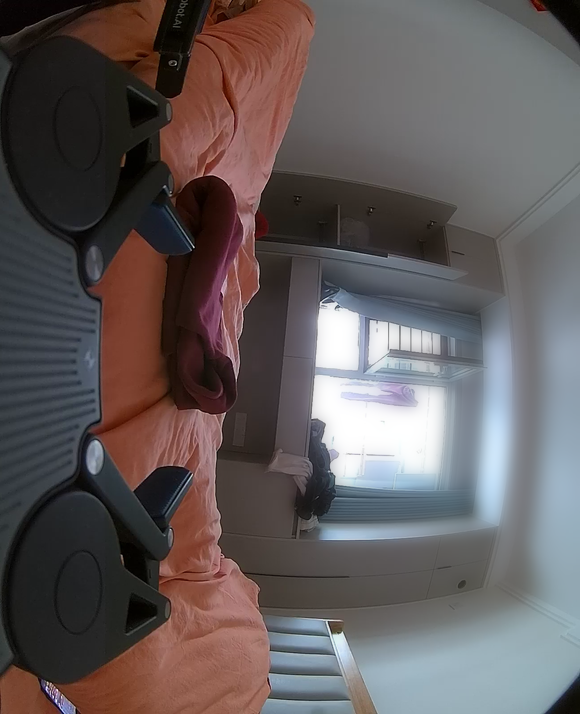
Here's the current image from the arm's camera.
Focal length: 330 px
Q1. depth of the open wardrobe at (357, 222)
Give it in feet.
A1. 7.8

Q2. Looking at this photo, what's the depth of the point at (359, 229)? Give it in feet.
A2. 7.8

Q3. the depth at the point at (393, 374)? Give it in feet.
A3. 8.8

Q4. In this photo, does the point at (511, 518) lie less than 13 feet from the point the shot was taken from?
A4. yes

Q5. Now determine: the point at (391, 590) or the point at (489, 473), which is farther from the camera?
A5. point at (489, 473)

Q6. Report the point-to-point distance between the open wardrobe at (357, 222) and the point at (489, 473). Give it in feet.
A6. 7.6

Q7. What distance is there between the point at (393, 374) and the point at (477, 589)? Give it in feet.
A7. 6.6

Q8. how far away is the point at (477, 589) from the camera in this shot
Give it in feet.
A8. 5.8

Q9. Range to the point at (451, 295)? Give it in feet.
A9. 7.8

